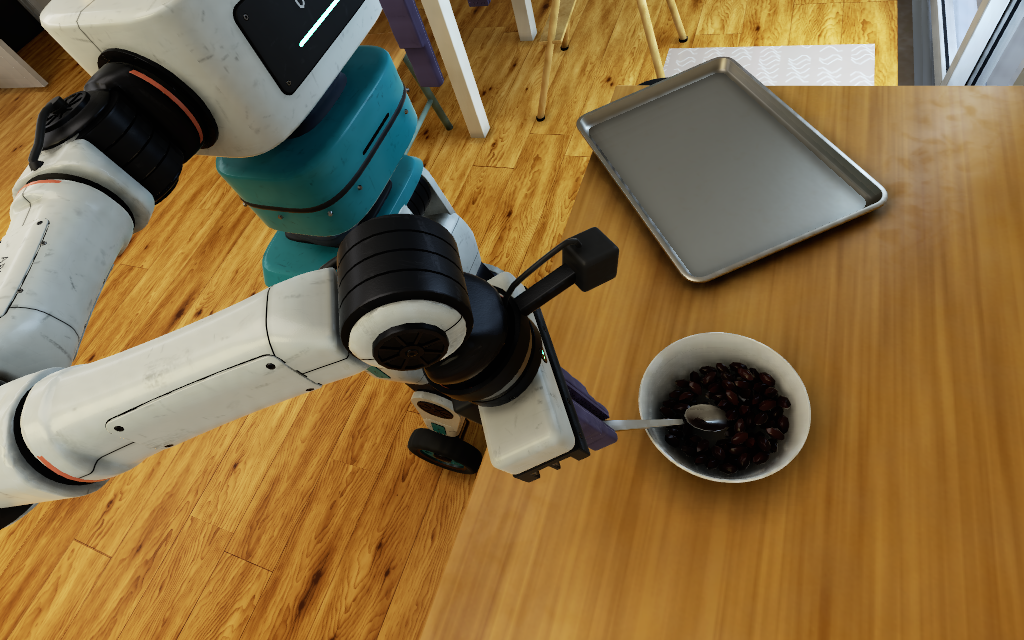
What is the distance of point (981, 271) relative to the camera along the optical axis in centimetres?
56.4

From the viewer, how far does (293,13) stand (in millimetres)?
561

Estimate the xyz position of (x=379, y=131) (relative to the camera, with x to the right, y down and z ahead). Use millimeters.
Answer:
(-185, -263, 740)

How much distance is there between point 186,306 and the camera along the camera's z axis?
7.171 feet

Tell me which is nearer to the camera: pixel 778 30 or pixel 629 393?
pixel 629 393

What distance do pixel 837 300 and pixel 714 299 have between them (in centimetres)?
12.7

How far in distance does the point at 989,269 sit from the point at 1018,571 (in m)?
0.31

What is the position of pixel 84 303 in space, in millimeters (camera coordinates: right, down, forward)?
(-321, -12, 398)

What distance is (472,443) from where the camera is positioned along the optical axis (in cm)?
157.7

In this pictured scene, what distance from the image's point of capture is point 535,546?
1.716 feet

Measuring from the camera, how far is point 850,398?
20.76 inches

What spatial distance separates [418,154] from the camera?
2357 mm

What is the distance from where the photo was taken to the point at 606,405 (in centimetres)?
58.2

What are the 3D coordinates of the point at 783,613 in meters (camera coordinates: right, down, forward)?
(0.230, 0.249, 0.449)

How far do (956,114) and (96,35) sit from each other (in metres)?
0.97

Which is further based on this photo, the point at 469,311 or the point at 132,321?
the point at 132,321

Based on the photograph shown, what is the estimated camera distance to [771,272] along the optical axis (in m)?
0.62

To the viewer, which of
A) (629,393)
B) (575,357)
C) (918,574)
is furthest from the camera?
(575,357)

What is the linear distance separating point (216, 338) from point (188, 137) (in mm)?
404

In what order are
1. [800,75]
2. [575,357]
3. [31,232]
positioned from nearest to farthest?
1. [31,232]
2. [575,357]
3. [800,75]

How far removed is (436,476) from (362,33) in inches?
47.41

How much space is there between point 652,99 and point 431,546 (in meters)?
1.23

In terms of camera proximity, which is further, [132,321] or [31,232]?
[132,321]
